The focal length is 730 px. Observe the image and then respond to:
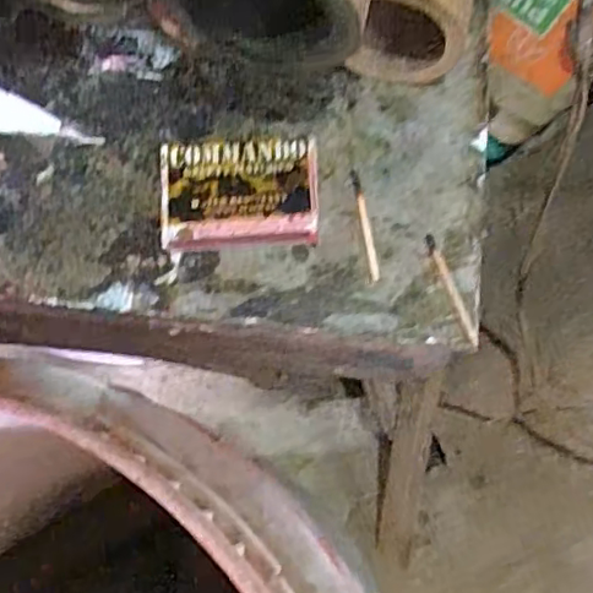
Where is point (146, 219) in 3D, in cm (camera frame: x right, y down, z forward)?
(-5.5, -2.8, 26.8)

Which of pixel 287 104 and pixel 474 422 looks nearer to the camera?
pixel 287 104

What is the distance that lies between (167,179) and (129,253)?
3.1cm

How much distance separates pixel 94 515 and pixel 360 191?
45.7 centimetres

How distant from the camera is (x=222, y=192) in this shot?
0.251 m

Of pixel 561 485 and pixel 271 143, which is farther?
pixel 561 485

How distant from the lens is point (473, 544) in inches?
25.57

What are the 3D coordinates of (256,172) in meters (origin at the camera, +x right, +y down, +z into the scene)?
(-0.014, -0.043, 0.253)

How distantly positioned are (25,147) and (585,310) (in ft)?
1.377

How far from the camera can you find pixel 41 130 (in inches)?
11.09

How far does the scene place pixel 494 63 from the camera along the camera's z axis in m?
0.561

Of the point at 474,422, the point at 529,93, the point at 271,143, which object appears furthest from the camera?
the point at 474,422

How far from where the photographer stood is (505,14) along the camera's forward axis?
52.9 centimetres

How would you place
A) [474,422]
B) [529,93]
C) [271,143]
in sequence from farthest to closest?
[474,422]
[529,93]
[271,143]

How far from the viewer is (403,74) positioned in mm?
270

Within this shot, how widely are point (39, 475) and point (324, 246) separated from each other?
1.433ft

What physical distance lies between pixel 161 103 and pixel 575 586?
1.745 feet

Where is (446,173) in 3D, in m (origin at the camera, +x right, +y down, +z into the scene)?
(0.055, -0.045, 0.263)

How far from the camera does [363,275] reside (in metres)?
0.255

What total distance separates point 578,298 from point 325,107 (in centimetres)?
34.8

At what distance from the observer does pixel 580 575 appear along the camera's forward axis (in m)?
0.604

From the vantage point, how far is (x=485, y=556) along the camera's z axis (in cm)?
64.2

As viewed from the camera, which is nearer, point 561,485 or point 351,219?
point 351,219
